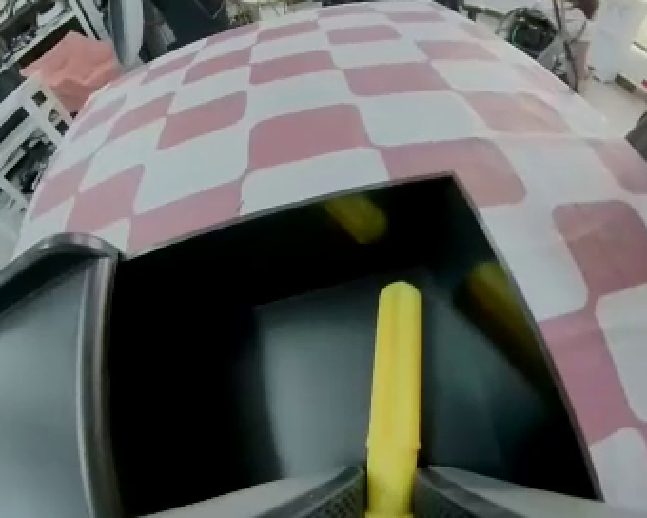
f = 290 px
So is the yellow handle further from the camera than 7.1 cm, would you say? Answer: Yes.
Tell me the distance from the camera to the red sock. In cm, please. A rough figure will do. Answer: I can't tell, because I don't see any red sock.
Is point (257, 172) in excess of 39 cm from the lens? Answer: No.
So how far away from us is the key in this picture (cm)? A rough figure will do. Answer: I don't see any key in this image.
